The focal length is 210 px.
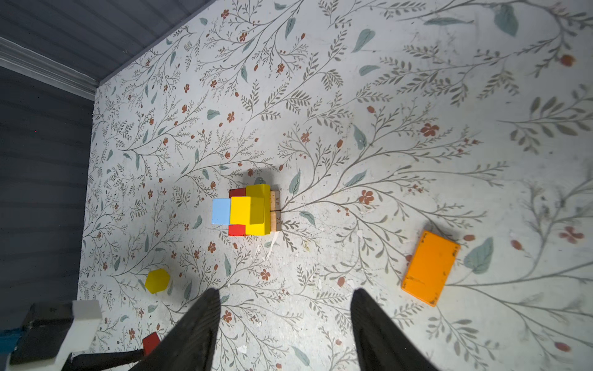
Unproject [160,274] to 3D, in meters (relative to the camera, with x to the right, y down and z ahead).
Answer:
(-0.218, 0.152, 0.360)

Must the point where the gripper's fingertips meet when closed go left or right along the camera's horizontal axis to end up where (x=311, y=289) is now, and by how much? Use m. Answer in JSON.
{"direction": "right", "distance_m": 0.032}

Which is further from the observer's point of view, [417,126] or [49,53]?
[49,53]

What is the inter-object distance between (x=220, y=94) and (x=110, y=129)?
0.380 m

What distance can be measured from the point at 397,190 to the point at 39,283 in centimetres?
81.9

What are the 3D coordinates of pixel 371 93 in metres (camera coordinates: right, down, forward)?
(0.102, -0.098, 0.246)

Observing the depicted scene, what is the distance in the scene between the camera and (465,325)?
0.605ft

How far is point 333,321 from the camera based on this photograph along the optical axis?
9.25 inches

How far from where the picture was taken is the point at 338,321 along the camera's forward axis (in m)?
0.233

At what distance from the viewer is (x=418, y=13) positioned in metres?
0.233

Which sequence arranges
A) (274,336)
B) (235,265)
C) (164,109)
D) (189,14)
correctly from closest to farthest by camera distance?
(274,336)
(235,265)
(164,109)
(189,14)

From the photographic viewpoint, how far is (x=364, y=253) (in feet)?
0.752

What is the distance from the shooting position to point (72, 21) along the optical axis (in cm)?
46.6

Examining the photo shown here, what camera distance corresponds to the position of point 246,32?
354 millimetres

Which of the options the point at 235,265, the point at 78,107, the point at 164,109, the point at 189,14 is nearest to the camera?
the point at 235,265

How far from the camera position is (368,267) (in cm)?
22.6

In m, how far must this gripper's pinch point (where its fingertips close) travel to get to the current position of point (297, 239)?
0.174

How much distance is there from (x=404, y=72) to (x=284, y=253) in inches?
9.71

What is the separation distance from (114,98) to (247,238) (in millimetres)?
544

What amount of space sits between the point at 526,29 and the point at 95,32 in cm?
77.1

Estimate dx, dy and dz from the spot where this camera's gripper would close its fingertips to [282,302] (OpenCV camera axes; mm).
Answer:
(-3, 94, 171)

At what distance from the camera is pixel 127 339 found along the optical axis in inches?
15.78

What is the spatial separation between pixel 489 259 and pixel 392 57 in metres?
0.214

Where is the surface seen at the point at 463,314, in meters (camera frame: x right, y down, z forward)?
(0.159, 0.112, 0.186)

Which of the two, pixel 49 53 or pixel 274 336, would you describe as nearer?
pixel 274 336

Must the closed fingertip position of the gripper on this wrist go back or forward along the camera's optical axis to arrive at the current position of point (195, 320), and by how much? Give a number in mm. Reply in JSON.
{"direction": "back", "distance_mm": 22}
